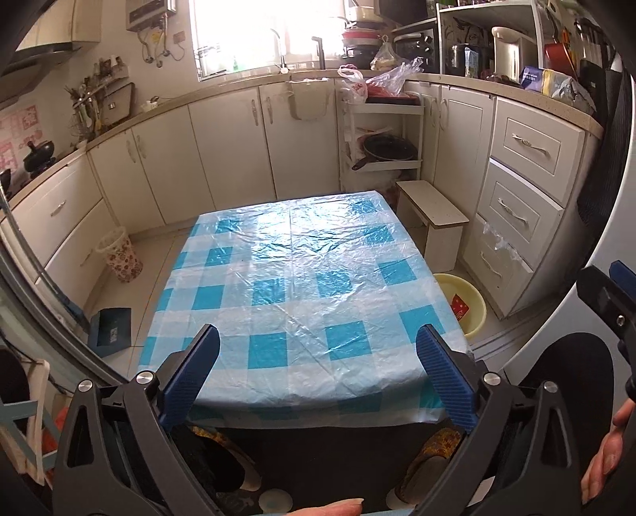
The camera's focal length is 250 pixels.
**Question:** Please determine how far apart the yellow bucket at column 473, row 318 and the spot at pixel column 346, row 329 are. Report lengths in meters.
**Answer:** roughly 0.434 m

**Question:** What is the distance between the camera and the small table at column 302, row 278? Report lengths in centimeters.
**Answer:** roughly 41.5 cm

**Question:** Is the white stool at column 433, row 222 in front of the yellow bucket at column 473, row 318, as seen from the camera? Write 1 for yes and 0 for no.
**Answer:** 0

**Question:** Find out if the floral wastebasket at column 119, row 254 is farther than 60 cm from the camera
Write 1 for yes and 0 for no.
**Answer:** 1

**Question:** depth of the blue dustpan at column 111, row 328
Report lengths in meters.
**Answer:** roughly 0.808 m

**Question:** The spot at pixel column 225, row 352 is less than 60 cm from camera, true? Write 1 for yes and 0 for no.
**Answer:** 1

